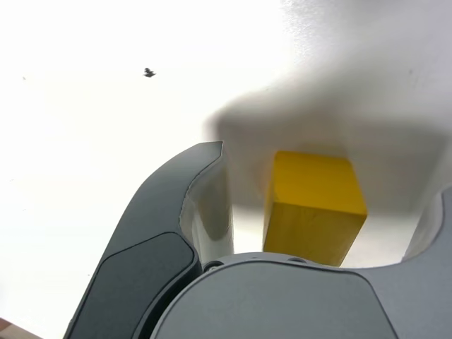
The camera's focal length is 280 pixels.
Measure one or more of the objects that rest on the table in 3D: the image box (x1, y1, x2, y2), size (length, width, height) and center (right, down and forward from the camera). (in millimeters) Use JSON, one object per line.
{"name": "yellow wooden block", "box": [263, 152, 367, 266], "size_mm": [41, 33, 43], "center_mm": [40, 17, 140]}

